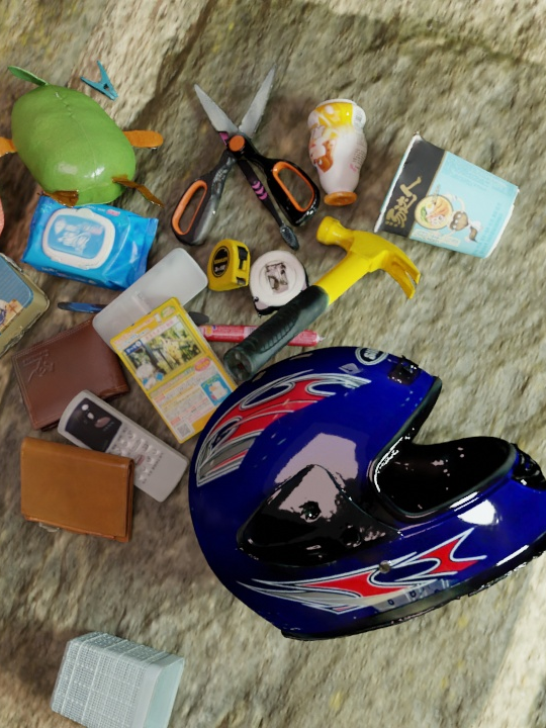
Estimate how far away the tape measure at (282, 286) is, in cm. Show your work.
Opposite edges: (251, 295), (300, 262)
Real size across the line of sight ≈ 6.5 cm
Apparent size = √((300 − 251)² + (295 − 262)²) = 59 px
Focal length ≈ 930 px
Depth = focal length × real size / apparent size = 930 × 6.5 / 59 = 102.5 cm
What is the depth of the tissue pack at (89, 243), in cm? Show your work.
Opposite edges: (29, 227), (148, 257)
Real size across the line of sight ≈ 14.2 cm
Apparent size = √((148 − 29)² + (257 − 227)²) = 123 px
Depth = focal length × real size / apparent size = 930 × 14.2 / 123 = 107.4 cm
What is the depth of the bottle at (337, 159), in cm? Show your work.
Opposite edges: (337, 98), (339, 206)
Real size across the line of sight ≈ 11.7 cm
Apparent size = √((339 − 337)² + (206 − 98)²) = 108 px
Depth = focal length × real size / apparent size = 930 × 11.7 / 108 = 100.8 cm
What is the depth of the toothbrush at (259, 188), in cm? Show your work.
Opposite edges: (231, 133), (291, 249)
Real size across the line of sight ≈ 14.8 cm
Apparent size = √((291 − 231)² + (249 − 133)²) = 131 px
Depth = focal length × real size / apparent size = 930 × 14.8 / 131 = 105.1 cm
